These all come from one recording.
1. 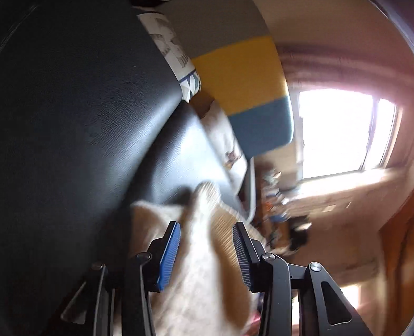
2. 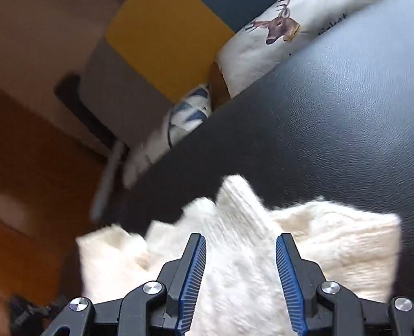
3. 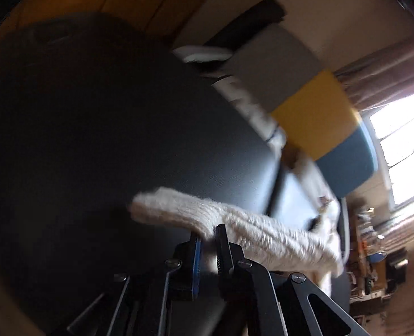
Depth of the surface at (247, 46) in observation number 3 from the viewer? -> 75.7 centimeters
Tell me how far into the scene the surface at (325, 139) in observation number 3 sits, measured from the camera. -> 83.4 centimeters
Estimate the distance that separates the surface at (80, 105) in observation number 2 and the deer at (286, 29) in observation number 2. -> 109.6 centimeters
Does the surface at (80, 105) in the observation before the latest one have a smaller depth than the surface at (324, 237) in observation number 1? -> Yes
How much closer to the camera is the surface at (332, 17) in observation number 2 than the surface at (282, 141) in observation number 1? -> 59.1 centimeters
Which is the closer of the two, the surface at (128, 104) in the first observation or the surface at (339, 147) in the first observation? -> The surface at (128, 104) in the first observation
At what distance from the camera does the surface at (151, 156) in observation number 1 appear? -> 21.3 centimeters
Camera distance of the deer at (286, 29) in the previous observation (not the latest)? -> 55.3 centimeters
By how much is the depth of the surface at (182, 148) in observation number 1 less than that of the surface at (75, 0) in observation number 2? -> 60.7 centimeters
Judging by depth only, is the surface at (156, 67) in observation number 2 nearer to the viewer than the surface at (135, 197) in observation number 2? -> No
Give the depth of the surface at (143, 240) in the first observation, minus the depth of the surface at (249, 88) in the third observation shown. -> -72.3 centimeters
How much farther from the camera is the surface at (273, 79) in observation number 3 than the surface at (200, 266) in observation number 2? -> 68.5 centimeters
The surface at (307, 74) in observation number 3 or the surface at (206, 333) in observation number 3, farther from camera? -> The surface at (307, 74) in observation number 3
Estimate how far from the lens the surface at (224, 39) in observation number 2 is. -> 80.7 centimeters
